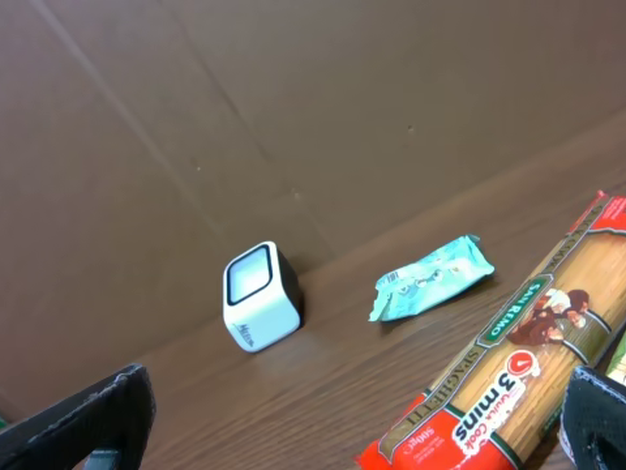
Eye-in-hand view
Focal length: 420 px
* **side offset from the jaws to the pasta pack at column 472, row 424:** 3 inches to the right
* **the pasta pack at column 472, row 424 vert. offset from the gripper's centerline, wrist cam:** 6 inches down
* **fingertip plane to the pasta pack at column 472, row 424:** 4 inches
